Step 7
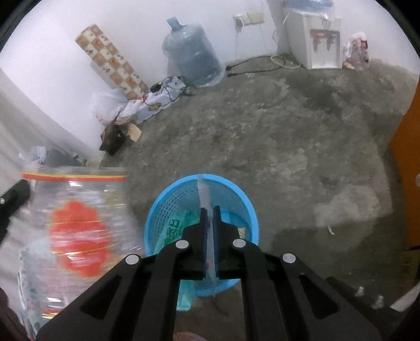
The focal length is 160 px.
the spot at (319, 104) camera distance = 531mm
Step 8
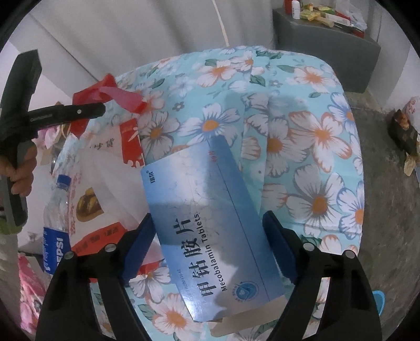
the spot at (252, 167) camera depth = 135mm
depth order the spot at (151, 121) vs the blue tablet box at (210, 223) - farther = The spot at (151, 121)
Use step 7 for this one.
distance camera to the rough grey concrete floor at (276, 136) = 552mm
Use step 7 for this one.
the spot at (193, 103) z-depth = 844mm
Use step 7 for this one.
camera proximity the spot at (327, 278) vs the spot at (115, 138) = The spot at (327, 278)
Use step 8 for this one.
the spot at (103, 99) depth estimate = 149mm
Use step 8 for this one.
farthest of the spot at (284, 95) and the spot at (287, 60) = The spot at (287, 60)
